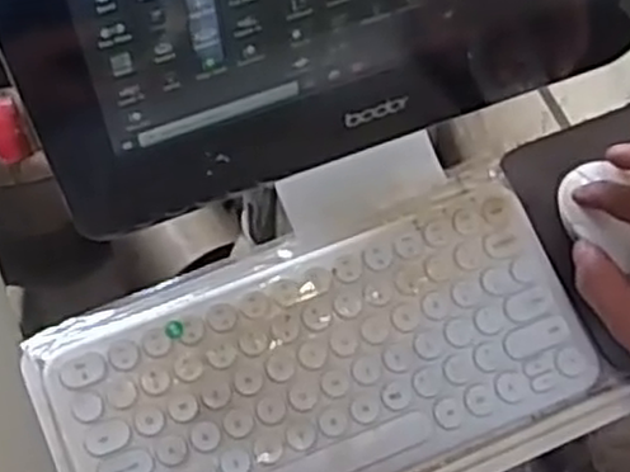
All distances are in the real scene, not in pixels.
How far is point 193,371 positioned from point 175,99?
154 mm

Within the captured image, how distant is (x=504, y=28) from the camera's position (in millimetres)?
608

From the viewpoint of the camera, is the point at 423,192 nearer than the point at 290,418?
No

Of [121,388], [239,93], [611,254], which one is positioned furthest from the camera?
[611,254]

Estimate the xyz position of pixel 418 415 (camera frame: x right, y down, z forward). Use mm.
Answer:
(56, 98, 498)

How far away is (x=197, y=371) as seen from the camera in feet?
1.61

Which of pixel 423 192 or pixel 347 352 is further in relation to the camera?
pixel 423 192

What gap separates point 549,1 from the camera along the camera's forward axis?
0.60m

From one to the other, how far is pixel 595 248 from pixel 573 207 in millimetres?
31

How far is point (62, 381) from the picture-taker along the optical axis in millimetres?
482

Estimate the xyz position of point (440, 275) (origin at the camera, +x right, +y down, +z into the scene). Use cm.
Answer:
(7.1, 2.3, 52.3)

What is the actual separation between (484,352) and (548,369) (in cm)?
3.7

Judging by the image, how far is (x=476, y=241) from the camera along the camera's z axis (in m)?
0.53

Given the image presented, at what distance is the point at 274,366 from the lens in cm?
49.6

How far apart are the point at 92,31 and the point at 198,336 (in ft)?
0.63

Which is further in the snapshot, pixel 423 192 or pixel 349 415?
pixel 423 192

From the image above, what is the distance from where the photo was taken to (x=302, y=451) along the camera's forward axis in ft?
1.59

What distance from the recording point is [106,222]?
0.52 meters

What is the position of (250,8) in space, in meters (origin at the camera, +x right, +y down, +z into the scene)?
(-0.027, -0.094, 0.389)

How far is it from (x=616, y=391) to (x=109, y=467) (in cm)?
28.3

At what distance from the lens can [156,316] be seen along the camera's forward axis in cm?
50.1

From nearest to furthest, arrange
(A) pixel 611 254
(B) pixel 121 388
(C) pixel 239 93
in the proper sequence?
(C) pixel 239 93 → (B) pixel 121 388 → (A) pixel 611 254

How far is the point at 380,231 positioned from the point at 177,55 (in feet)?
0.60
